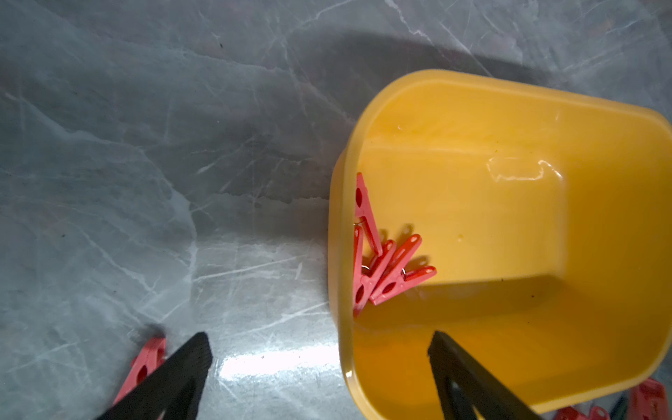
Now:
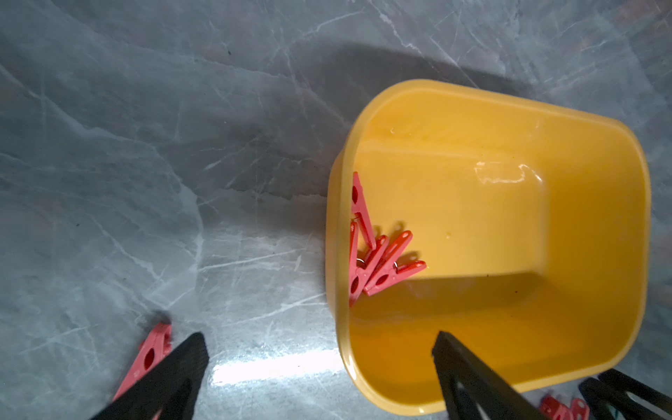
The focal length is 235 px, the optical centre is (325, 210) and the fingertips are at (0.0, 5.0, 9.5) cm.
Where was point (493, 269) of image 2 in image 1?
[508, 273]
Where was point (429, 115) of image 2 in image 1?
[441, 109]
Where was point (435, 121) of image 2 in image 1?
[447, 115]
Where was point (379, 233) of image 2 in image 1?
[385, 237]
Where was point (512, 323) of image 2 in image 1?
[529, 332]
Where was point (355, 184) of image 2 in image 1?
[359, 186]
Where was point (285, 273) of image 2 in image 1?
[286, 281]
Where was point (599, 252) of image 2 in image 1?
[627, 256]
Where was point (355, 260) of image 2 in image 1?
[359, 267]
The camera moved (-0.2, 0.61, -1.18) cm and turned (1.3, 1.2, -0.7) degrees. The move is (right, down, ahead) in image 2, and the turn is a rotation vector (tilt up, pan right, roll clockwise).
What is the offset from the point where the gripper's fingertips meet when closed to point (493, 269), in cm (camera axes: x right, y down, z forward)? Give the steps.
Match in image 1: (508, 273)
Lens distortion: small
Without the rotation = (508, 273) rotated by (-1.3, -1.2, 0.7) degrees = (501, 280)
Parallax in y = 280 - 269 = 11 px
Pixels from centre = 280 - 210 = 70 px
Depth = (focal length · move down - pixels from centre · move ahead) / parallax = (235 · 0.61 - 70 · (-1.18)) / 11 = (143.35 - (-82.6)) / 11 = 225.95 / 11 = 20.5 cm
Right of the camera ≈ 14.7 cm
Down from the camera ≈ 4.8 cm
Offset = (right, down, depth) - fingertips = (14.7, 4.8, 20.5) - (0.0, 5.0, 9.5) = (14.7, -0.2, 11.0) cm
Between the fingers? no
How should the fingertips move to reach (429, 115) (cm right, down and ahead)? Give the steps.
Match in image 1: (441, 109)
Lens distortion: small
Without the rotation = (441, 109) rotated by (-1.3, -1.2, 0.7) degrees = (435, 118)
Parallax in x = 435 - 429 = 6 px, too small to triangulate
Estimated depth ≈ 14.5 cm
Right of the camera ≈ 6.4 cm
Down from the camera ≈ -5.5 cm
Offset = (right, down, depth) - fingertips = (6.4, -5.5, 14.5) - (0.0, 5.0, 9.5) = (6.4, -10.5, 5.0) cm
Between the fingers? no
